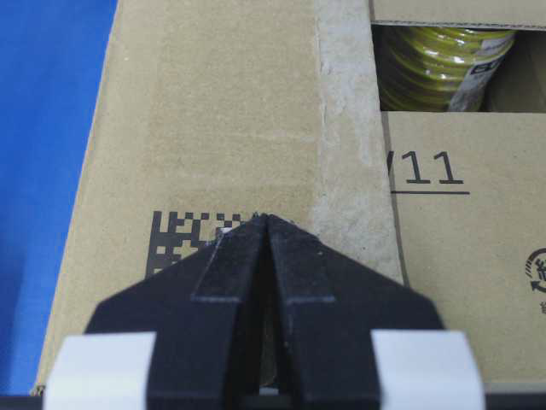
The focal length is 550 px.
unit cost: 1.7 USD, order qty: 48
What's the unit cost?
1.7 USD
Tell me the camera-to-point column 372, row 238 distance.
Around 16.7cm.
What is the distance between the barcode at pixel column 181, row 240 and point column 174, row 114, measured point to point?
I'd say 4.9cm.
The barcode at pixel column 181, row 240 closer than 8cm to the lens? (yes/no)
no
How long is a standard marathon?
A marathon is about 42.2 km long.
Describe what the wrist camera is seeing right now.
The gripper is over brown cardboard boxes, with a black and white code printed on the one beneath it. A yellow coiled item shows through an opening at the top right, and there's a blue surface along the left side.
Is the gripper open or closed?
Looks closed, fingers together.
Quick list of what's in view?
Cardboard boxes, yellow coil, printed code, blue surface, gripper
